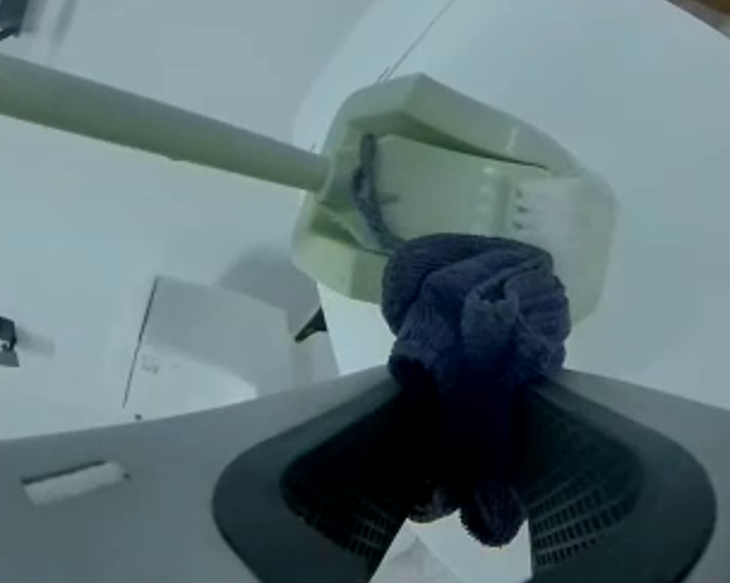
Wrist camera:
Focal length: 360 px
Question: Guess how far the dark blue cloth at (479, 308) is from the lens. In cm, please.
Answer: I'd say 9.3 centimetres.

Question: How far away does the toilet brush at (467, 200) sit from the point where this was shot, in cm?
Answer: 13.4 centimetres from the camera.

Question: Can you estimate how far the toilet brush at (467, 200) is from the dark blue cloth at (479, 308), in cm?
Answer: Approximately 5.8 centimetres.

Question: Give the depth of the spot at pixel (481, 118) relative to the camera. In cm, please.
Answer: Approximately 12.8 centimetres.

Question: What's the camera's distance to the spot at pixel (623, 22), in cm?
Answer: About 13.7 centimetres.

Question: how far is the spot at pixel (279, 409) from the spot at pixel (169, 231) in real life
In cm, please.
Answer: It comes to 91.8 centimetres.

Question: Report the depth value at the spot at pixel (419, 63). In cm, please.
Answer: It's 31.0 centimetres away.

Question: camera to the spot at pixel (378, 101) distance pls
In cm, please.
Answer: About 14.0 centimetres from the camera.

